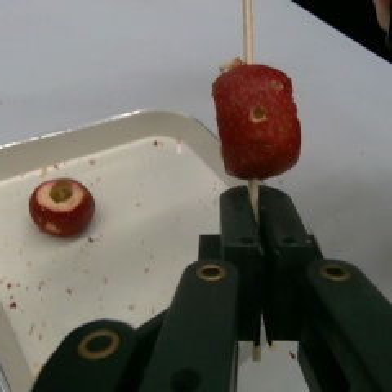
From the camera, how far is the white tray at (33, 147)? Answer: Estimated at 201 millimeters.
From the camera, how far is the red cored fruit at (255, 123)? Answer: Estimated at 84 millimeters.
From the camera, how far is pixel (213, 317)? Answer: Estimated at 59 millimeters.
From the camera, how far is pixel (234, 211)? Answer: Estimated at 89 millimeters.
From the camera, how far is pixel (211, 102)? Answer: Estimated at 293 millimeters.
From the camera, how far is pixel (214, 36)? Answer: Estimated at 381 millimeters.
